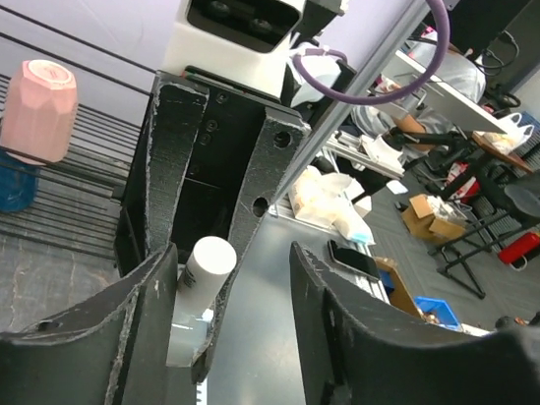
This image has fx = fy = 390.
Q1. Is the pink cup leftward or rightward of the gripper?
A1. left

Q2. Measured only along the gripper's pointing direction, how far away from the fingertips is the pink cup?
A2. 289 mm

